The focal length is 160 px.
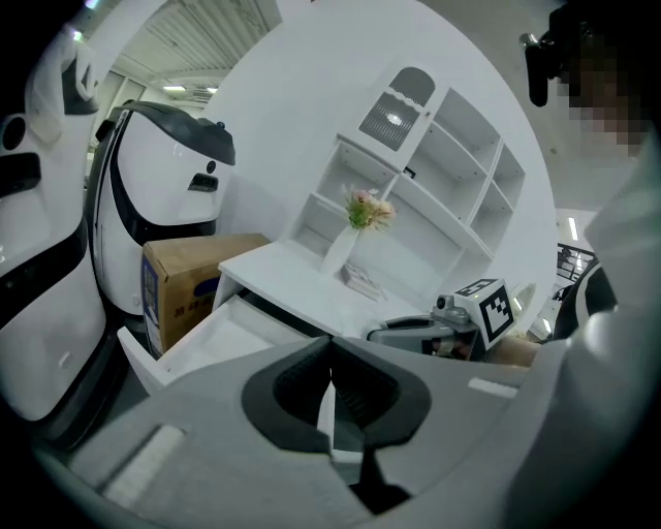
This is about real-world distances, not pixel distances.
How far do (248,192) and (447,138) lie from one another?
1.15m

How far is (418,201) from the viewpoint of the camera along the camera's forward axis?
70.8 cm

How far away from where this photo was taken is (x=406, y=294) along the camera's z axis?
3.199 feet

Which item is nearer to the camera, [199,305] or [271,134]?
[199,305]

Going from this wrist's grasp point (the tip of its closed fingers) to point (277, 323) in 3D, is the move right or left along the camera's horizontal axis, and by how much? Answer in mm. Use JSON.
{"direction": "left", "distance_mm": 162}

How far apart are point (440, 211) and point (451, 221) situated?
85 millimetres

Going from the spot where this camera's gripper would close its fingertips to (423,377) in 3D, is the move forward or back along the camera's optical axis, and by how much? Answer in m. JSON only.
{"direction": "back", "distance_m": 0.061}

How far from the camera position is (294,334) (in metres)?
0.43

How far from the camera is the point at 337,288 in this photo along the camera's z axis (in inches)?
21.99

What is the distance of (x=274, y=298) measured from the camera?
0.32 m

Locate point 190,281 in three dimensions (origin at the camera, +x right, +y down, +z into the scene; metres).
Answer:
(-0.394, 0.055, 0.351)

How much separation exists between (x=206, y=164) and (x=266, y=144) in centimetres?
49.4

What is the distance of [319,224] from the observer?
891 millimetres

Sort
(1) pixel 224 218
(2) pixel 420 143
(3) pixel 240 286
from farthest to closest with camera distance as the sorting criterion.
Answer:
(1) pixel 224 218 > (2) pixel 420 143 > (3) pixel 240 286

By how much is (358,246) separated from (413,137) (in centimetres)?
62.2

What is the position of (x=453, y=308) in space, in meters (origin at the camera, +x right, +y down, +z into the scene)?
(0.171, 0.065, 0.178)

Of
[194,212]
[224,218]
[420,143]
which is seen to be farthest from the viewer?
[224,218]

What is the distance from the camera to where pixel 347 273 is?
0.69 meters

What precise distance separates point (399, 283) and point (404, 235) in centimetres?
31.4

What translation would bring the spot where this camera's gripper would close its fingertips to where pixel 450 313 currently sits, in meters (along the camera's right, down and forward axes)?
(0.154, 0.016, 0.063)

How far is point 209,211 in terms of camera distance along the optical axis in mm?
622

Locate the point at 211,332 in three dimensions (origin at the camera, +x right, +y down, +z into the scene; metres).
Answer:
(-0.304, 0.180, 0.322)

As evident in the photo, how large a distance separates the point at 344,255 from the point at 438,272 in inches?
30.11

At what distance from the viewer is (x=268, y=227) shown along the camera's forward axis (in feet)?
3.00

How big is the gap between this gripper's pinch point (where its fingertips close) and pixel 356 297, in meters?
0.50

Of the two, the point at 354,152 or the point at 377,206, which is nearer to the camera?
the point at 377,206

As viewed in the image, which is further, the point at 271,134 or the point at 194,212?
the point at 271,134
